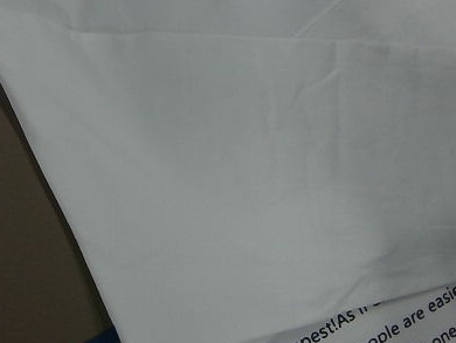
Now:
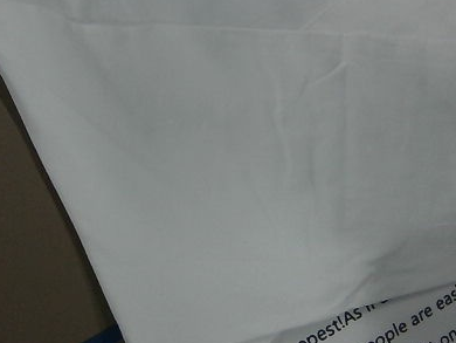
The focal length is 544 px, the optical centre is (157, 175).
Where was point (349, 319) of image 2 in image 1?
[342, 321]
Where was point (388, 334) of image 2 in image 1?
[381, 336]
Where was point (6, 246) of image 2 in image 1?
[5, 250]
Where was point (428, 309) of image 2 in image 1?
[420, 312]
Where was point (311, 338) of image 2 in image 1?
[305, 341]
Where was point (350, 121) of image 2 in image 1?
[343, 127]
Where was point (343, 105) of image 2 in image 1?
[336, 112]
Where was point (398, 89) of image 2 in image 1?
[390, 95]
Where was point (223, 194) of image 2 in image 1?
[219, 199]
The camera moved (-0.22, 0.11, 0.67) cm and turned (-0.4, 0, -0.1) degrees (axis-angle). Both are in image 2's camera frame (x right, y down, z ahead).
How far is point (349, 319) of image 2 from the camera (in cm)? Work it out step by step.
In image 1: (342, 321)
Lens distortion: small
Corrected for the turn = (342, 321) rotated by (0.4, 0, 0.1) degrees = (341, 317)
Parallax in x = 341 - 349 = -8 px, too small to triangulate
Depth by eye ≈ 34.8 cm
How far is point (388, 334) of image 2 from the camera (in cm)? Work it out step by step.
In image 1: (381, 336)
Lens distortion: small
Corrected for the turn = (381, 336) rotated by (0.4, 0, 0.1) degrees = (380, 332)
Parallax in x = 380 - 388 = -8 px, too small to triangulate
Depth by eye ≈ 35.0 cm
